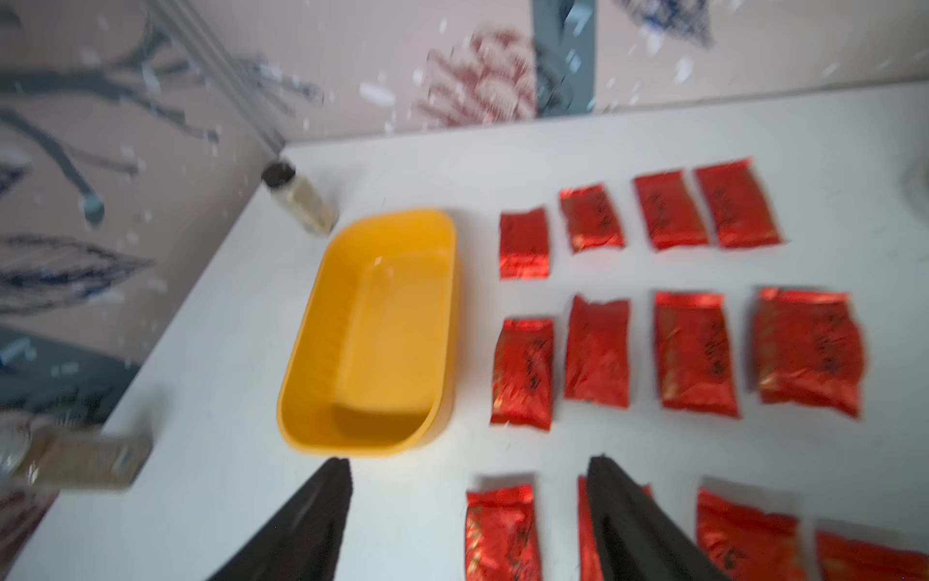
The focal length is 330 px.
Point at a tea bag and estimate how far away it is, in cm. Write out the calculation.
Pixel: (501, 533)
Edges: (465, 532), (537, 532)
Size in the image = 537 − 465 = 72 px
Actual size ≈ 5.5 cm
Depth = focal length × actual size ÷ size in the image = 330 × 5.5 ÷ 72 = 25.2 cm
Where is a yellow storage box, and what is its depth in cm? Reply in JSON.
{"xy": [371, 332], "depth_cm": 38.7}
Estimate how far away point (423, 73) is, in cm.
53.4
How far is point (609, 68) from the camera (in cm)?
47.5
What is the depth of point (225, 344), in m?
0.449
